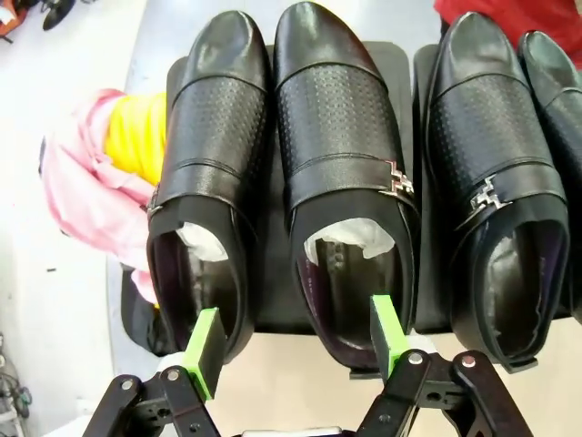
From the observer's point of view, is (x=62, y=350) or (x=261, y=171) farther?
(x=62, y=350)

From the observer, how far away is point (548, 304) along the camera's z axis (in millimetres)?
177

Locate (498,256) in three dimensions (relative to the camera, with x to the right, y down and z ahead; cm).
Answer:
(15.7, 2.5, 21.9)

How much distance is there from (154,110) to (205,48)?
403mm

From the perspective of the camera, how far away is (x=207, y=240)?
22.6 centimetres

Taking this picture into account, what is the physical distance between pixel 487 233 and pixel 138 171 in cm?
60.3

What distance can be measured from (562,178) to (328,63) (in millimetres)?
200

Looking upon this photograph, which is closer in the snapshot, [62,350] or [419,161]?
[419,161]

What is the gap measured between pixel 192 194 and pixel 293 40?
13.1 centimetres

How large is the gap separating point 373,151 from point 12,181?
7.538 ft

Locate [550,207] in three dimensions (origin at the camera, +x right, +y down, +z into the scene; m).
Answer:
(0.151, -0.010, 0.152)

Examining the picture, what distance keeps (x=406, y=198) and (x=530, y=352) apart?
0.465 feet

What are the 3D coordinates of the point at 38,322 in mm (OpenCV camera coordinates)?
(-1446, 559, 1416)

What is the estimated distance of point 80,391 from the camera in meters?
1.337

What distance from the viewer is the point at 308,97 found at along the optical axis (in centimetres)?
19.9

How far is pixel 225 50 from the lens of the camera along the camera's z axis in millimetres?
223

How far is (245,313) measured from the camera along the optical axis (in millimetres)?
206

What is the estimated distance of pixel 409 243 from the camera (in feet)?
0.589

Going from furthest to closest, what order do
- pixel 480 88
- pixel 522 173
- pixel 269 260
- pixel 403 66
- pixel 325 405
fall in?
1. pixel 325 405
2. pixel 269 260
3. pixel 403 66
4. pixel 480 88
5. pixel 522 173

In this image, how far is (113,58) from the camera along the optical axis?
1499 mm

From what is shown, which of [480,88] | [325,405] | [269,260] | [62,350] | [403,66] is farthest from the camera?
[62,350]

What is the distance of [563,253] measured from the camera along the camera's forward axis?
6.52 inches

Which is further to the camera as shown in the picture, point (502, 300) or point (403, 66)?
point (403, 66)
